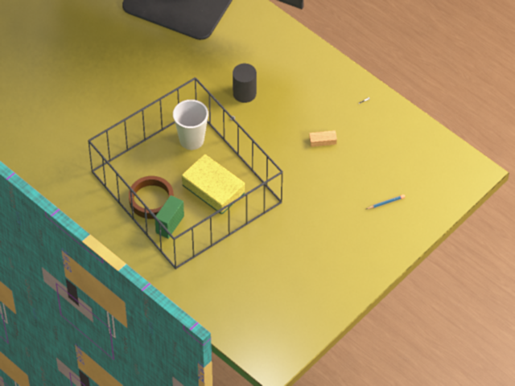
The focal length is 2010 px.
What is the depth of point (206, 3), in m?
4.525
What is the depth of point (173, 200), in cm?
416.3
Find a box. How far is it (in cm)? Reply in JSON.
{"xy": [170, 215], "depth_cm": 414.1}
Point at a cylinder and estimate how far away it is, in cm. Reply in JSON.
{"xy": [245, 83], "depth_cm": 432.1}
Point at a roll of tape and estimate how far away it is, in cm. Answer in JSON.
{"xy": [147, 182], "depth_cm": 424.5}
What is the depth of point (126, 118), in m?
4.212
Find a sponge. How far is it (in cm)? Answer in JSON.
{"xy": [212, 183], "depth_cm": 421.2}
